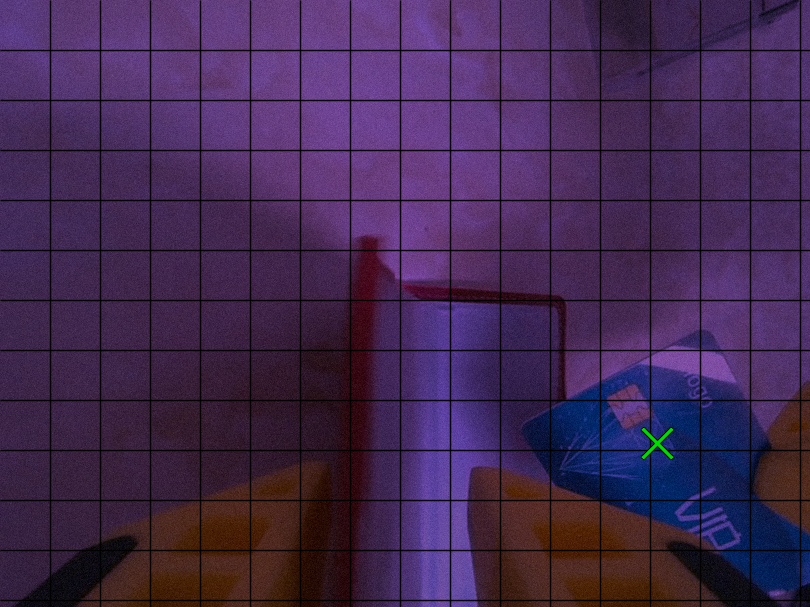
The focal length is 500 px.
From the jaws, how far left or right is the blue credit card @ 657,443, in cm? I'd say 7 cm to the right.
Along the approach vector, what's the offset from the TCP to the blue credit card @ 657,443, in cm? It's 4 cm.
